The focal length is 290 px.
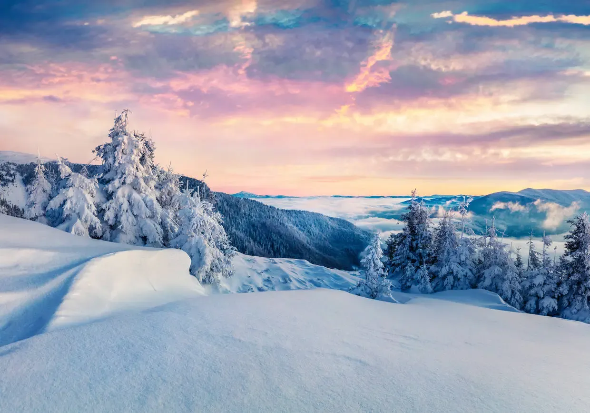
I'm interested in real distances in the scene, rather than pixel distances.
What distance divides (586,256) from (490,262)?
6391mm

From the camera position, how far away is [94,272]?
808cm

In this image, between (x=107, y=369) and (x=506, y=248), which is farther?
(x=506, y=248)

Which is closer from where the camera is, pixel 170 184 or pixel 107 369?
pixel 107 369

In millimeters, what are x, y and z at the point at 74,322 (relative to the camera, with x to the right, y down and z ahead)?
(-4597, 2420, 6090)

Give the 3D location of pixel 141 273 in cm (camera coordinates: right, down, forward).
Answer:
(-511, 221, 970)

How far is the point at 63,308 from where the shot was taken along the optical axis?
6.36 metres

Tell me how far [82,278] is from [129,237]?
11.7 m

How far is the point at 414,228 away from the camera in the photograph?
2969cm

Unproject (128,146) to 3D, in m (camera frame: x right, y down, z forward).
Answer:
(-10.52, -3.75, 18.44)

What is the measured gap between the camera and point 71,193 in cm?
1672

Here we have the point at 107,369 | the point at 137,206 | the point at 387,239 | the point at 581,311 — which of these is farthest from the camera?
the point at 387,239

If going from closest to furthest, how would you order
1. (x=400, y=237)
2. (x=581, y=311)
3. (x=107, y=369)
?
1. (x=107, y=369)
2. (x=581, y=311)
3. (x=400, y=237)

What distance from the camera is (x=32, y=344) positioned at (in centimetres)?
472

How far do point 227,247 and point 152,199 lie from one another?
777 cm

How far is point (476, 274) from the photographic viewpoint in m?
27.5

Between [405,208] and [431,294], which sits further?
[405,208]

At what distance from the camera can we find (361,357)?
5.00m

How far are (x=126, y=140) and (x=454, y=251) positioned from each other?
28266 millimetres

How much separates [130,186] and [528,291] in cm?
3291

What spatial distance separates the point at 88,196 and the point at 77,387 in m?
16.5

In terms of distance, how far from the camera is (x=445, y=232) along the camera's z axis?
29859mm

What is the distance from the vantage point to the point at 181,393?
12.0 ft
